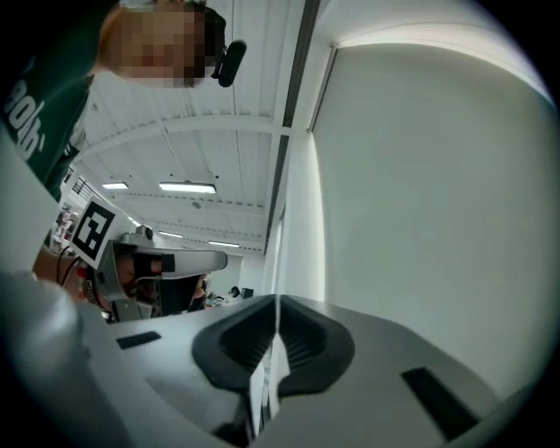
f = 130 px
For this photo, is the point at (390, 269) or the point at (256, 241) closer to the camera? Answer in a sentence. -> Between the point at (390, 269) and the point at (256, 241), the one closer to the camera is the point at (390, 269).
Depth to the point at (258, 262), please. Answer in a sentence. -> In camera coordinates, the point at (258, 262) has a depth of 544 cm.
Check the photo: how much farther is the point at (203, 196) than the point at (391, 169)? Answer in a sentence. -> In this image, the point at (203, 196) is behind the point at (391, 169) by roughly 241 cm.
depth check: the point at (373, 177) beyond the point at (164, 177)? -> no
